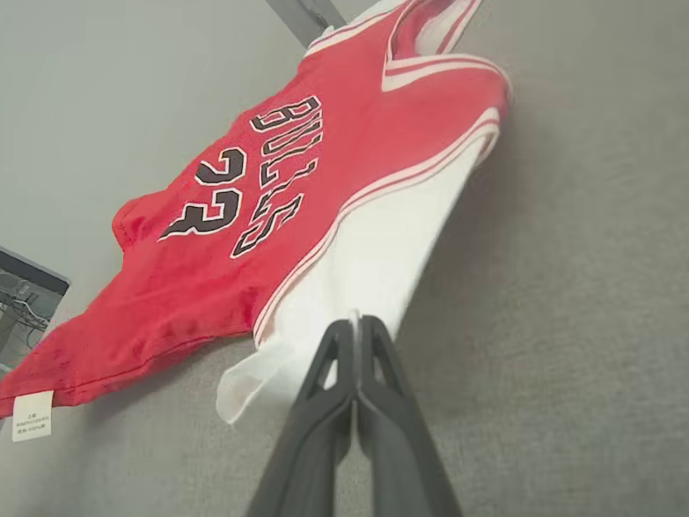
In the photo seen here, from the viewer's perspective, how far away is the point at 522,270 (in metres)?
0.168

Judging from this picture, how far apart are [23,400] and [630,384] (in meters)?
0.375

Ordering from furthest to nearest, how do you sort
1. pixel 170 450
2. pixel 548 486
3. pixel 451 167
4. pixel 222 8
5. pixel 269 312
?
pixel 222 8, pixel 170 450, pixel 269 312, pixel 451 167, pixel 548 486

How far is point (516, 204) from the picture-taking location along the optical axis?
183 millimetres

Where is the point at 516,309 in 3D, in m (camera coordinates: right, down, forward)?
(0.065, 0.019, 0.162)

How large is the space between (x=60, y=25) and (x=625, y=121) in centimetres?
83.0

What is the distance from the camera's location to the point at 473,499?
14.3 cm

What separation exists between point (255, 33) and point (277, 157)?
0.462 meters

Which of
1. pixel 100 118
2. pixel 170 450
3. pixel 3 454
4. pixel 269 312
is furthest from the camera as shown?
pixel 100 118

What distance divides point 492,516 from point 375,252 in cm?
9.9

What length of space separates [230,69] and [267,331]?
26.54 inches

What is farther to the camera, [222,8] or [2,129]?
[2,129]

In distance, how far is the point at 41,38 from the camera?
2.356 feet

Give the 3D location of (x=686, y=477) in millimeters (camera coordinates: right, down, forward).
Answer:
(95, 61, 112)

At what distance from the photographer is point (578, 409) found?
0.136 metres

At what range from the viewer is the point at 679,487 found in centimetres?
11.2

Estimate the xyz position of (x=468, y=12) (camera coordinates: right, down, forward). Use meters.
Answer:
(0.080, -0.159, 0.291)

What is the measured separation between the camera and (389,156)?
20.0cm

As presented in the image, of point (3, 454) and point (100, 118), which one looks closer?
point (3, 454)

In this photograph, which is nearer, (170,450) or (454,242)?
(454,242)

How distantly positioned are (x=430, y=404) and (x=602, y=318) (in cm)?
6.9

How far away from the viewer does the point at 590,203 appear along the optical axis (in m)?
0.163

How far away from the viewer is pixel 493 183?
0.644 feet
